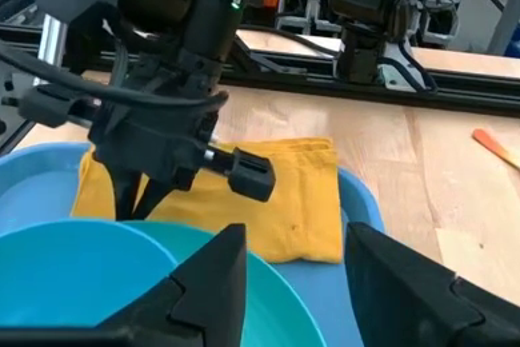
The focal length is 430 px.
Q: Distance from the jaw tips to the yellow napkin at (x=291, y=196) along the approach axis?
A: 9.6 in
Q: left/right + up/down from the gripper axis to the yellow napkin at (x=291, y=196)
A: right by 0.9 in; down by 4.0 in
